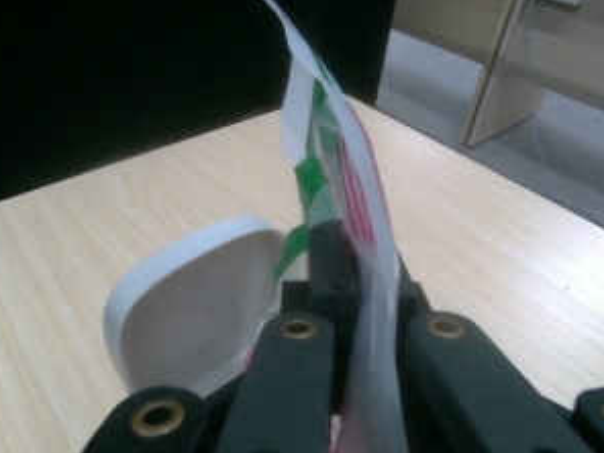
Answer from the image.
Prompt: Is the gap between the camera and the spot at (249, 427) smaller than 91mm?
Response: yes

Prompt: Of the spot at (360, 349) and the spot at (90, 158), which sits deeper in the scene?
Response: I think the spot at (90, 158).

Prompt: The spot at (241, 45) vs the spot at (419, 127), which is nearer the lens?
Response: I'd say the spot at (241, 45).

